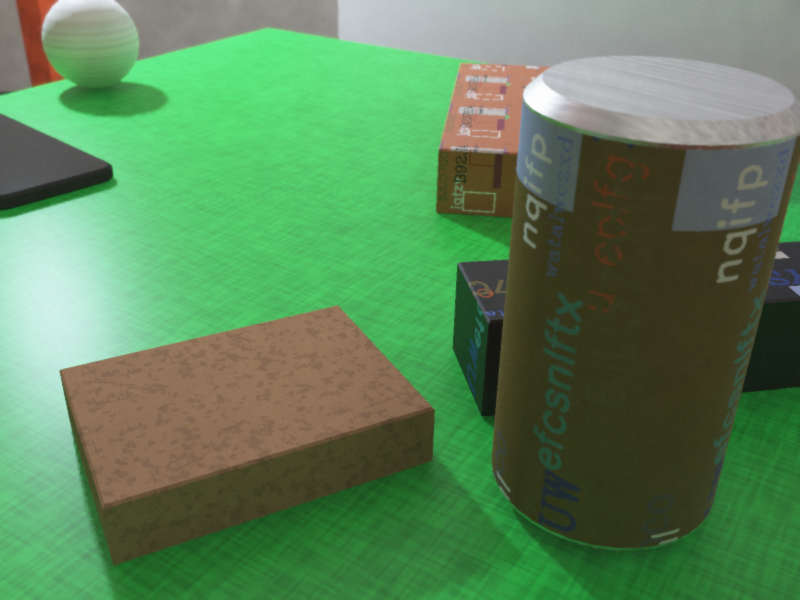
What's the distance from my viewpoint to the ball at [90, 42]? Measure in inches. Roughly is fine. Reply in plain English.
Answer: I'd say 24 inches.
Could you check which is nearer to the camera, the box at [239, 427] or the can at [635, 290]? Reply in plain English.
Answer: That's the can.
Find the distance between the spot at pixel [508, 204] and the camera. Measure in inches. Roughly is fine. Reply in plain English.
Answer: Close to 17 inches.
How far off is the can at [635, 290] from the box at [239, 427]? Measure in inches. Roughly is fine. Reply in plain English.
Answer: About 5 inches apart.
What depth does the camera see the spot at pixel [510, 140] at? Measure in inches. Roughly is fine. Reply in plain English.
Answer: 17 inches.
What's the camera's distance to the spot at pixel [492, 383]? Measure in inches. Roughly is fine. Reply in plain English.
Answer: That's 11 inches.
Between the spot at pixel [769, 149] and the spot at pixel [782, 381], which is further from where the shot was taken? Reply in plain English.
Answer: The more distant is the spot at pixel [782, 381].
